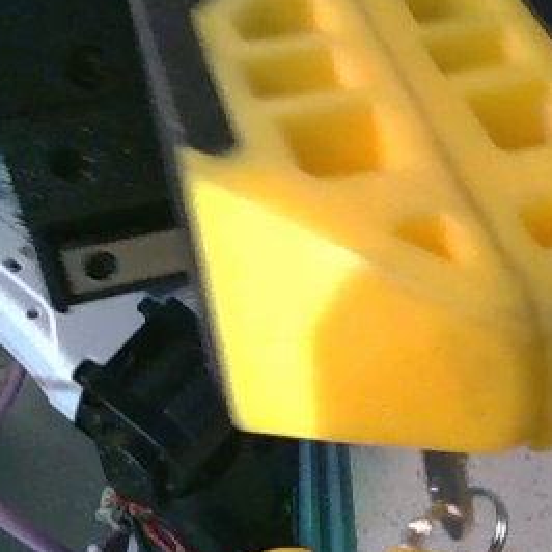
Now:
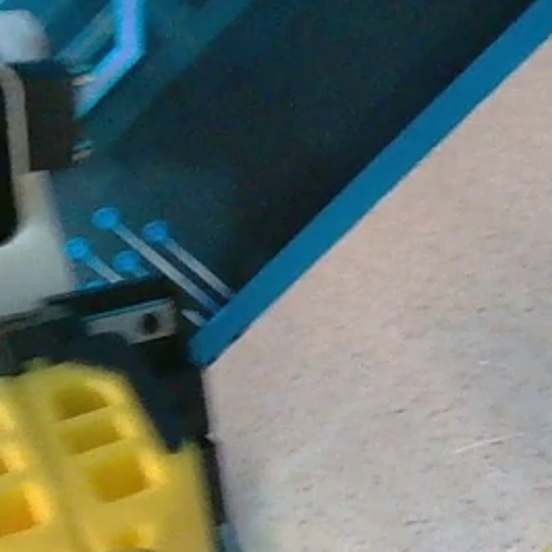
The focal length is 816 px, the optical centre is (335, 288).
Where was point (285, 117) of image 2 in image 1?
hidden
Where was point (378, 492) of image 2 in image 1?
[514, 453]
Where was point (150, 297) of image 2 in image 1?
moved
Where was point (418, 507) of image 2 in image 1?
out of view
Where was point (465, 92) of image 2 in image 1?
out of view
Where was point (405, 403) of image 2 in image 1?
out of view
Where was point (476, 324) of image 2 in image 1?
out of view
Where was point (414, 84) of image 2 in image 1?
out of view
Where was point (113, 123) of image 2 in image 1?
hidden
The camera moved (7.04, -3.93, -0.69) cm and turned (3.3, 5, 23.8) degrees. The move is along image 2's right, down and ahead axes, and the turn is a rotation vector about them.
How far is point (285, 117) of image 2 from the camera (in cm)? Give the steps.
Match in image 1: hidden, so can't triangulate
Depth ≈ 69.8 cm
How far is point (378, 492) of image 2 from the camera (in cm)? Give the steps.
Match in image 1: (514, 453)
Lens distortion: small
Corrected for the turn = (514, 453) rotated by (-3.3, -5, -23.8) degrees = (504, 426)
Disparity in x = 504 − 378 = 126 px
Pixels from centre = 504 − 335 = 169 px
Depth = (focal length × move right − pixels from centre × move ahead) ÷ disparity = (816 × 7.04 − 169 × (-0.69)) ÷ 126 = (5744.64 − (-116.61)) ÷ 126 = 5861.25 ÷ 126 = 46.5 cm
